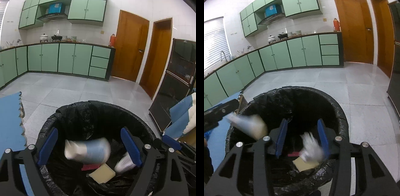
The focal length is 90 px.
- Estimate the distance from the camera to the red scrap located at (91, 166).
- ~0.316 meters
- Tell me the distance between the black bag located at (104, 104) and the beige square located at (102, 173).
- ~0.294 meters
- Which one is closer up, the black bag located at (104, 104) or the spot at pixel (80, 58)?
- the black bag located at (104, 104)
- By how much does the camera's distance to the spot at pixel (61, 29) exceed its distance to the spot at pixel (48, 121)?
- ~1.564 meters
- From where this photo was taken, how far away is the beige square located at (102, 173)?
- ~0.290 meters
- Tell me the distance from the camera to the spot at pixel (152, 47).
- ~1.876 meters
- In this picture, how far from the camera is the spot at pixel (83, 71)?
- ~1.926 meters
